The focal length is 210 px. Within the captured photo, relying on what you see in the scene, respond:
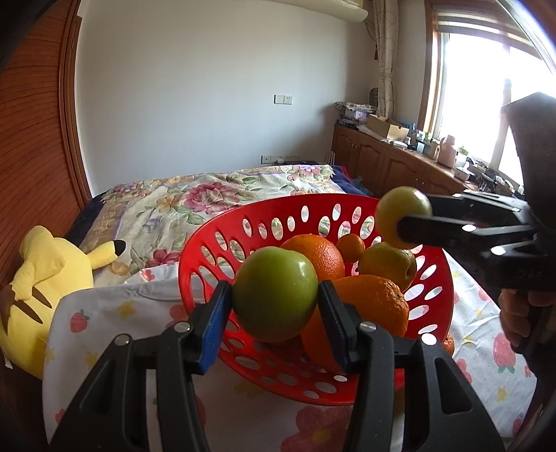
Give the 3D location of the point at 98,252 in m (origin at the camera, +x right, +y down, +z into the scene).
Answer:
(-0.509, 0.061, 0.450)

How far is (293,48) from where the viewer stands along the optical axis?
4.498ft

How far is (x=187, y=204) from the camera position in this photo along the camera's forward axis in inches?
35.90

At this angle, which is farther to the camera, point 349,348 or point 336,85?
point 336,85

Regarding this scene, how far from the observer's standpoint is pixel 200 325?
7.6 cm

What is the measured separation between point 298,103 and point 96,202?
1794 mm

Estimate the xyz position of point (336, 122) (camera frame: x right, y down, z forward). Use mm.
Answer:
(616, -1114, 1938)

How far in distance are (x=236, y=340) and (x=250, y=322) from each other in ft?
0.182

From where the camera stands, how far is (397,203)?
5.10 inches

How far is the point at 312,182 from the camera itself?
1.173 meters

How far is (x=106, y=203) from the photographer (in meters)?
0.809

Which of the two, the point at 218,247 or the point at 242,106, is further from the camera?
the point at 242,106

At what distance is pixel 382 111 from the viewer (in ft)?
5.134

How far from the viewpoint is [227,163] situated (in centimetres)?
189.2

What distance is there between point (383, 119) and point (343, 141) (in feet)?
1.575

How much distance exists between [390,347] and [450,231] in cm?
8.1

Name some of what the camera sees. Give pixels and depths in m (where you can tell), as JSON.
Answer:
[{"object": "yellow-green fruit", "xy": [391, 264], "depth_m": 0.172}, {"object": "red perforated basket", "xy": [313, 379], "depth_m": 0.123}, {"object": "green apple", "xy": [275, 296], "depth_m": 0.096}, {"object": "yellow plush toy", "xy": [38, 289]}]

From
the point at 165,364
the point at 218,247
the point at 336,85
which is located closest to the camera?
the point at 165,364
